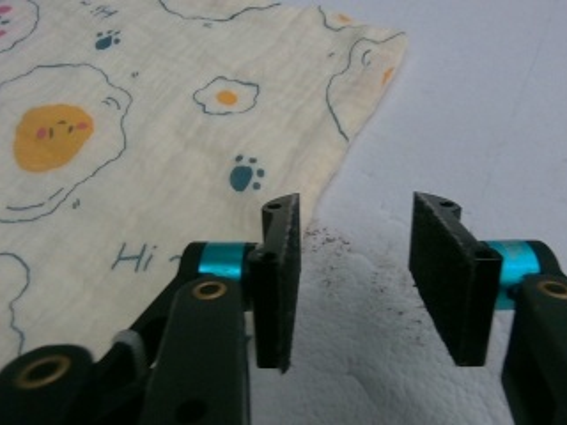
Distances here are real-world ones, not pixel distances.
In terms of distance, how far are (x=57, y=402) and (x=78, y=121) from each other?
15.6 cm

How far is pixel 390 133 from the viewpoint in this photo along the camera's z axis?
0.526ft

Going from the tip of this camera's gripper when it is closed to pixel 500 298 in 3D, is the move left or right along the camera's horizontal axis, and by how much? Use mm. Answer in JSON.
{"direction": "right", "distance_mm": 24}

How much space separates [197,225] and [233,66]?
93 mm

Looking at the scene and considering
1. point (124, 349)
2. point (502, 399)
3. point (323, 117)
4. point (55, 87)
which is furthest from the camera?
point (55, 87)

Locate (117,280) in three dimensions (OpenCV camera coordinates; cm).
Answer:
(-5.4, 2.2, 13.1)

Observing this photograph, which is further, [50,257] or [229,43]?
[229,43]

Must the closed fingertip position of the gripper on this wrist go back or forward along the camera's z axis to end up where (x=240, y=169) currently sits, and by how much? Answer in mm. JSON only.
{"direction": "forward", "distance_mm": 44}

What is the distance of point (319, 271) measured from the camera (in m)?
0.127

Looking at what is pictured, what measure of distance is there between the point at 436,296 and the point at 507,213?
0.073m

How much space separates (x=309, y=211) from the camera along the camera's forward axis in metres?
0.141

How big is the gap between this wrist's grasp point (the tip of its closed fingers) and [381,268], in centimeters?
2.3

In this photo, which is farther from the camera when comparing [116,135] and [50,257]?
[116,135]

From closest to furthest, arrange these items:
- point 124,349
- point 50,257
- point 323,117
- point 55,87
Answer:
point 124,349 < point 50,257 < point 323,117 < point 55,87

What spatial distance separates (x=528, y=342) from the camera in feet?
0.198

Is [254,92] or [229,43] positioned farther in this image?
[229,43]

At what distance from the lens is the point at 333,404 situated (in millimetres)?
104

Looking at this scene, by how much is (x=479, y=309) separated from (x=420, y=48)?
0.542ft

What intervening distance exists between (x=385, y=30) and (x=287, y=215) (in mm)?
161

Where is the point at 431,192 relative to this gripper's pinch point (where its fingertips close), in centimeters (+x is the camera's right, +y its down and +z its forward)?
(3.8, -1.6, 3.1)

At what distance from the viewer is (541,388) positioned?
57 mm

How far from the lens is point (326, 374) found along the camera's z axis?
109 millimetres

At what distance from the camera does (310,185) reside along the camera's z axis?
0.148 metres

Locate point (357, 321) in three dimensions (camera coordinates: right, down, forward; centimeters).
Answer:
(2.3, 3.3, 11.7)

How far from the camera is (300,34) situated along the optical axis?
20.6 cm

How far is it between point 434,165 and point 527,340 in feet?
0.325

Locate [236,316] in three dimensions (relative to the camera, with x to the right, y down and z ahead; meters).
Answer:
(-0.007, 0.017, 0.062)
